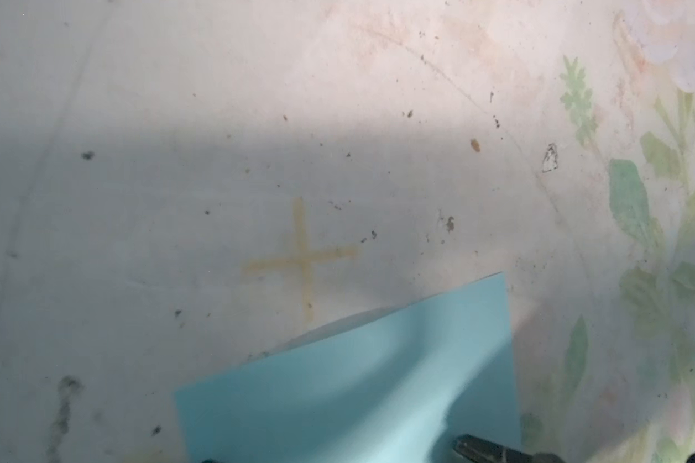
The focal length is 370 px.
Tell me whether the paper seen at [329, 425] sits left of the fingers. yes
